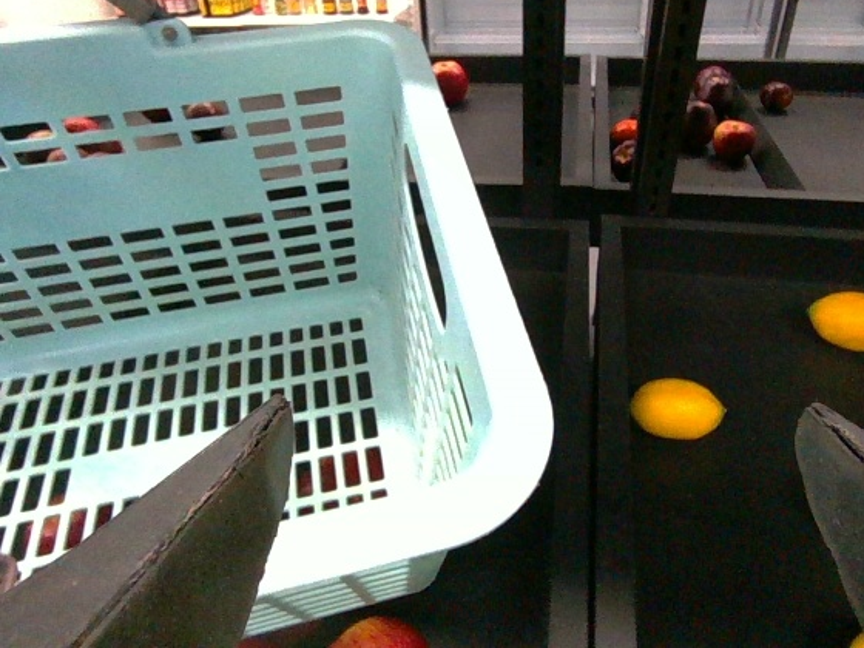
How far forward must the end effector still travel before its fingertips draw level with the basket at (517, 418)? The fingertips would draw level with the basket at (517, 418) after a forward move of 61 millimetres.
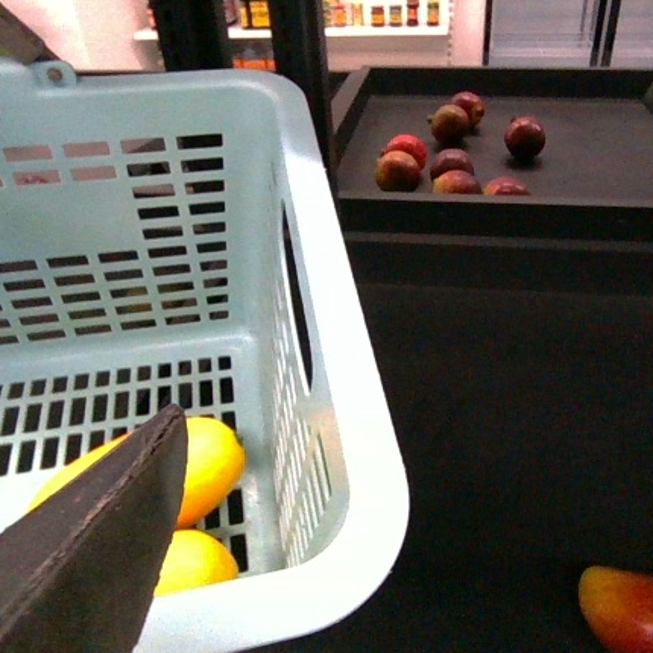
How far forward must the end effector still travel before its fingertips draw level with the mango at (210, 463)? The fingertips would draw level with the mango at (210, 463) after a forward move of 157 millimetres.
